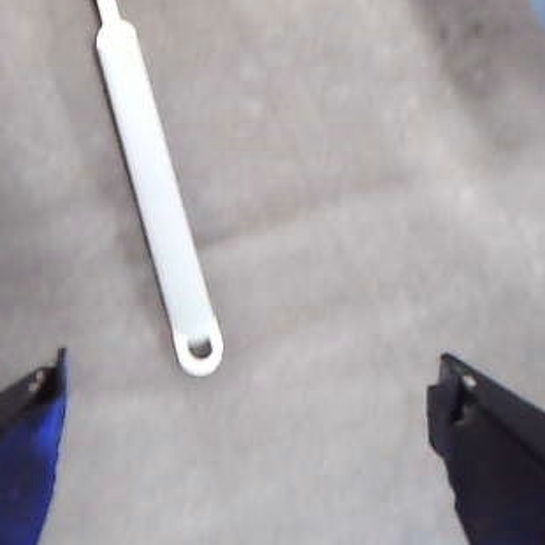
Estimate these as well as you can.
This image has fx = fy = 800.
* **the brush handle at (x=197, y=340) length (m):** 0.174
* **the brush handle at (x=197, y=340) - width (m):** 0.019
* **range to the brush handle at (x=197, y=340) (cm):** 34.5
